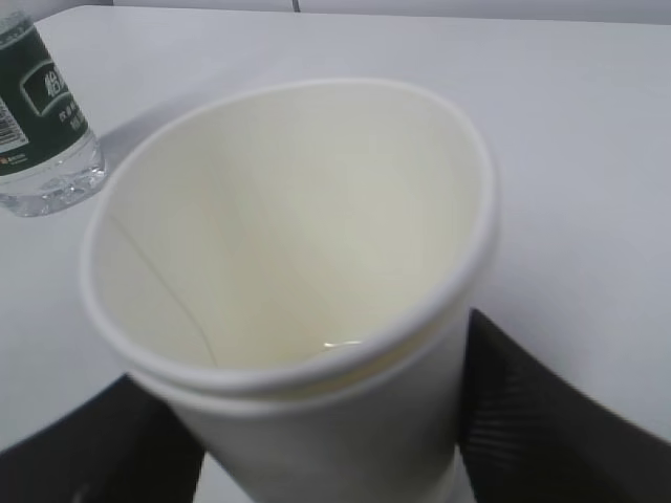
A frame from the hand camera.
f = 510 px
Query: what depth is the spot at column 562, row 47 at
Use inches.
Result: 12.0 inches
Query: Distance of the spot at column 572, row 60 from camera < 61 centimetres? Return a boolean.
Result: True
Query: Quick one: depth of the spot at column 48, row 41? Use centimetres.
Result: 57.4 centimetres
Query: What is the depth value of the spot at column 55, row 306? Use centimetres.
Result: 21.0 centimetres
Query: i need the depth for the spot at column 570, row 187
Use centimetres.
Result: 20.3 centimetres
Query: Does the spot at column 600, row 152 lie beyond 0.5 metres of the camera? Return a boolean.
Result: False
